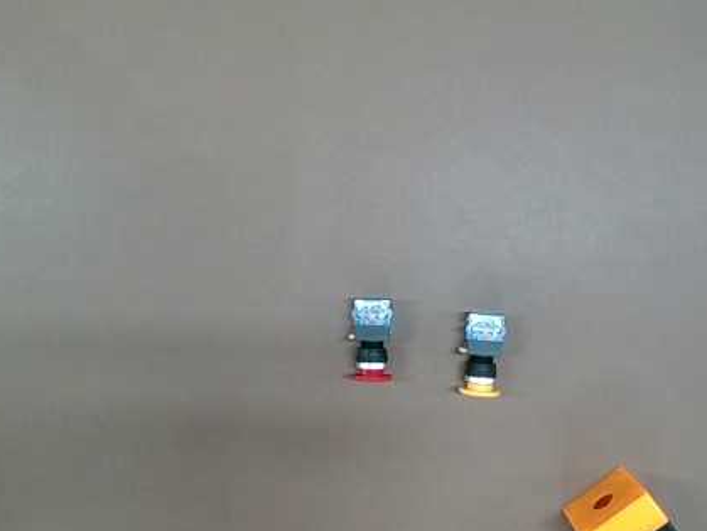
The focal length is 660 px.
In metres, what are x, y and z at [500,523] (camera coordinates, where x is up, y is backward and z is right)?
(-0.253, -0.610, 0.143)

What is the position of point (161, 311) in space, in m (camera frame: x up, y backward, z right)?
(-0.045, -0.639, -0.182)

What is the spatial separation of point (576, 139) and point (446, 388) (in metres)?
0.263

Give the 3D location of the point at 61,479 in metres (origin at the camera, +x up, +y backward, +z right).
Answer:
(-0.211, -0.649, -0.285)

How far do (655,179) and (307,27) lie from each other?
13.78 inches

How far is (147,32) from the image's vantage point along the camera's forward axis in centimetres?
63.6

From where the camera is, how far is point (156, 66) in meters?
0.636

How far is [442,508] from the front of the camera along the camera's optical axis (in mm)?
615

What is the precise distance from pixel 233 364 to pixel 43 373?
0.186 meters

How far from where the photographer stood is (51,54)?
64.5 cm

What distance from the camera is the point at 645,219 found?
594 millimetres

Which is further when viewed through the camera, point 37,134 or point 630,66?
point 37,134

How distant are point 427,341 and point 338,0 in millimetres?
323

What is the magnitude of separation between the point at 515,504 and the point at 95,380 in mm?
425

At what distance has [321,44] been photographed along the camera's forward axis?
62.1 cm

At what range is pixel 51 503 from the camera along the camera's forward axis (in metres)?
0.651

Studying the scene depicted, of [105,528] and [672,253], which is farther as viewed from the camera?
[105,528]

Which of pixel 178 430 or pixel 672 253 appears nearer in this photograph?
pixel 672 253

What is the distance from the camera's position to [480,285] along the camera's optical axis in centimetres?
61.0

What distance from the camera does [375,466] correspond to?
62.1 cm

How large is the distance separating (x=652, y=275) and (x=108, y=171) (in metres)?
0.520
